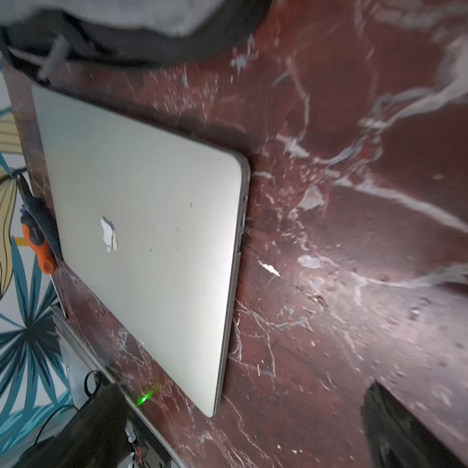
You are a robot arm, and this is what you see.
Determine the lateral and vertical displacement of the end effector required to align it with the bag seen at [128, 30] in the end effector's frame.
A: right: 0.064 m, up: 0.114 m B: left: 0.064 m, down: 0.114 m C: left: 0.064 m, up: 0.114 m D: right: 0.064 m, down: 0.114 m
C
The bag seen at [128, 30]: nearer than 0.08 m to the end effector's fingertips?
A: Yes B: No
B
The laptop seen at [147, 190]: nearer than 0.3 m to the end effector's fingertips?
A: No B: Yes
B
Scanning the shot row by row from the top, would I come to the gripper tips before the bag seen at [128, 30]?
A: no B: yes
A
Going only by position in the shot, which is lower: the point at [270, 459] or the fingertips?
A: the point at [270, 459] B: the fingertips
A
